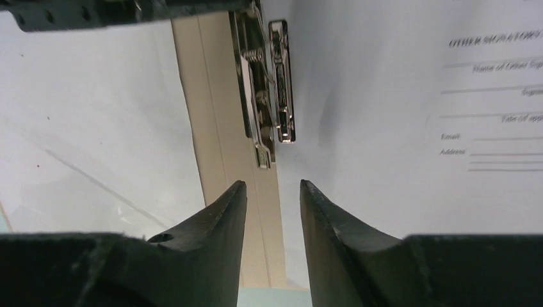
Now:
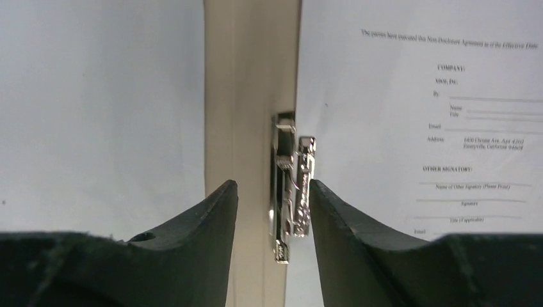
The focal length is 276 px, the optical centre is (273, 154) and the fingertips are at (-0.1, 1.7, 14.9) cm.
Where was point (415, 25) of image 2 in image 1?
out of view
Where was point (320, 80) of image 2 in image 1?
out of view
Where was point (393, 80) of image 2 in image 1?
out of view
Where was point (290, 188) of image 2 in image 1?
[265, 86]
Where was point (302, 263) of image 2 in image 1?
[290, 171]
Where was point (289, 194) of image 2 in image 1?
[265, 92]
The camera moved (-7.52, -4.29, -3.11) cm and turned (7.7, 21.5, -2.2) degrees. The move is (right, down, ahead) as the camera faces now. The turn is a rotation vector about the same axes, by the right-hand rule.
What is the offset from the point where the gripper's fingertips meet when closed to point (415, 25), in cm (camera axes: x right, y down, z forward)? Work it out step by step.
Match in image 1: out of view, so can't triangulate
Depth ≈ 17.5 cm
Right of the camera ≈ 9.1 cm
Down from the camera ≈ -8.3 cm
From the fingertips = (right, down, depth) - fingertips = (9.1, -8.3, 17.5) - (-0.1, 1.7, 14.9) = (9.2, -10.0, 2.6) cm
If I closed now, would that point be between the fingertips? no
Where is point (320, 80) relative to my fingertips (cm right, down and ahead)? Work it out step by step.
Match in image 1: out of view, so can't triangulate
Depth ≈ 17.5 cm
Right of the camera = (x - centre x) · depth / focal length = (320 - 273) · 17.5 / 276 = 3.0 cm
Down from the camera = (y - centre y) · depth / focal length = (80 - 154) · 17.5 / 276 = -4.7 cm
From the fingertips = (right, down, depth) - fingertips = (3.0, -4.7, 17.5) - (-0.1, 1.7, 14.9) = (3.1, -6.4, 2.6) cm
If I closed now, would that point be between the fingertips? no
